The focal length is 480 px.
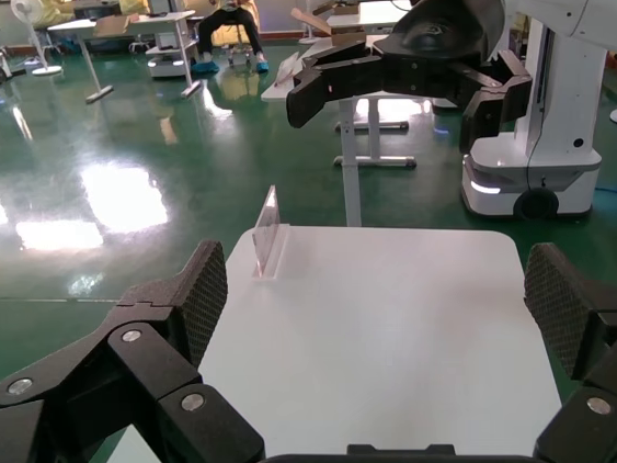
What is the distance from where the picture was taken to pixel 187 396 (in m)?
0.089

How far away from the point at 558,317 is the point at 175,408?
0.347 feet

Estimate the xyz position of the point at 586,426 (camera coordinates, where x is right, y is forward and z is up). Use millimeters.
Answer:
(46, 75, -32)

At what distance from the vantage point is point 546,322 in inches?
5.52

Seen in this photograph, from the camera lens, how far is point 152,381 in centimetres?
9.4

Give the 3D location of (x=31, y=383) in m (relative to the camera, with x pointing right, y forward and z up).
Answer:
(-0.055, 0.098, -0.030)

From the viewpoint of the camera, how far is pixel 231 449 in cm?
7.8

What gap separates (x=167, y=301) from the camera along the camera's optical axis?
0.125 meters

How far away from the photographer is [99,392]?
0.104 meters

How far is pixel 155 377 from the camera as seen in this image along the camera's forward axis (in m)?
0.095

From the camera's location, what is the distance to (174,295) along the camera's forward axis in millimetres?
127

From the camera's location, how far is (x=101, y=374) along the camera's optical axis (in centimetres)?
10.7

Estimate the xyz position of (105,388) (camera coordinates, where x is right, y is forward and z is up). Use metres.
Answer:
(-0.043, 0.104, -0.033)
